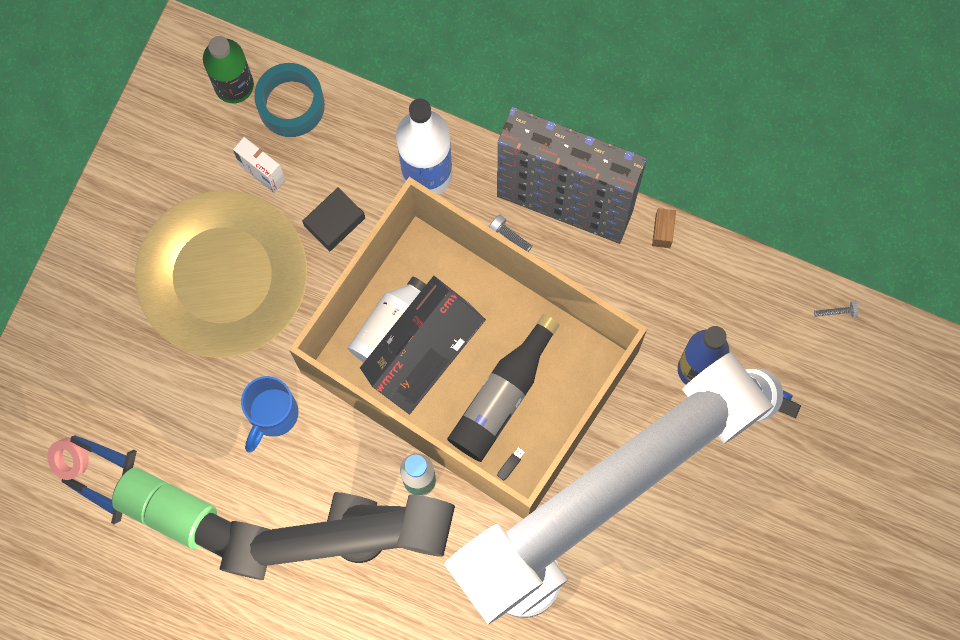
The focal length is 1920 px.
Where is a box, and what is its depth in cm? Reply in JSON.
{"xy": [259, 164], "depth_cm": 281.3}
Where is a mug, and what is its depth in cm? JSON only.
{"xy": [268, 409], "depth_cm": 281.5}
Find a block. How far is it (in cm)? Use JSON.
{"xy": [664, 228], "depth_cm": 283.3}
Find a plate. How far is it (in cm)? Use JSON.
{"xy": [221, 274], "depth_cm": 286.0}
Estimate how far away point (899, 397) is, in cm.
281.8
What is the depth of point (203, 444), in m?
2.81
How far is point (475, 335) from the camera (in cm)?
283.9
